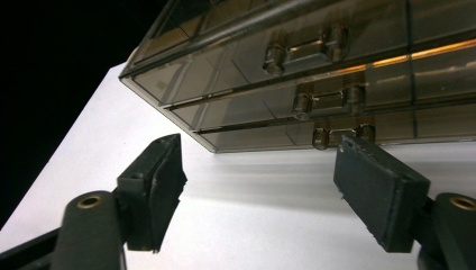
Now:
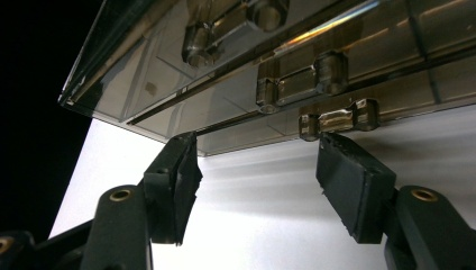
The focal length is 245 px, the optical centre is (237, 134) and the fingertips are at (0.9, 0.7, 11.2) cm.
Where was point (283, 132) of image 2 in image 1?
[295, 141]
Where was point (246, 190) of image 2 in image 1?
[254, 185]
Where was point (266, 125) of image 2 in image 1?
[284, 133]
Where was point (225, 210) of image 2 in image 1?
[230, 200]
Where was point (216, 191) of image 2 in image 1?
[223, 183]
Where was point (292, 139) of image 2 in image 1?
[301, 149]
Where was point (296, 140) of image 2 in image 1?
[306, 149]
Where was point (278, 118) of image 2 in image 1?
[294, 129]
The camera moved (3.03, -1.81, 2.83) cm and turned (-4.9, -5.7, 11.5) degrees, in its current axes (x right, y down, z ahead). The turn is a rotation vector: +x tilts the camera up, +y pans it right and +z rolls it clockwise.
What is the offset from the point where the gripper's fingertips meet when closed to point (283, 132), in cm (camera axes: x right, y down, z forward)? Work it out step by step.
Same point in image 1: (295, 141)
Lens distortion: small
Corrected for the turn = (295, 141) rotated by (4.9, 5.7, -11.5) degrees = (320, 105)
Shift in x = 320 - 283 = 37 px
Pixels from centre = 320 - 237 = 83 px
Depth = (focal length × move right - pixels from centre × move ahead) / shift = (245 × 3.03 - 83 × 2.83) / 37 = (742.35 - 234.89) / 37 = 507.46 / 37 = 13.7 cm
Right of the camera = (x - centre x) × depth / focal length = (283 - 237) × 13.7 / 245 = 2.6 cm
Down from the camera = (y - centre y) × depth / focal length = (132 - 134) × 13.7 / 245 = -0.1 cm
Offset = (right, down, depth) - fingertips = (2.6, -0.1, 13.7) - (0.9, 0.7, 11.2) = (1.7, -0.8, 2.5) cm
Is that point where the fingertips would close? no
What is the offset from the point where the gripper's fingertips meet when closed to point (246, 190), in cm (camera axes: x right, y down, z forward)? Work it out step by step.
Same point in image 1: (254, 185)
Lens distortion: small
Corrected for the turn = (254, 185) rotated by (4.9, 5.7, -11.5) degrees = (286, 157)
Shift in x = 286 - 246 = 40 px
Pixels from centre = 286 - 237 = 49 px
Depth = (focal length × move right - pixels from centre × move ahead) / shift = (245 × 3.03 - 49 × 2.83) / 40 = (742.35 - 138.67) / 40 = 603.68 / 40 = 15.1 cm
Right of the camera = (x - centre x) × depth / focal length = (246 - 237) × 15.1 / 245 = 0.6 cm
Down from the camera = (y - centre y) × depth / focal length = (190 - 134) × 15.1 / 245 = 3.5 cm
Offset = (right, down, depth) - fingertips = (0.6, 3.5, 15.1) - (0.9, 0.7, 11.2) = (-0.3, 2.8, 3.9) cm
Is that point where the fingertips would close? no
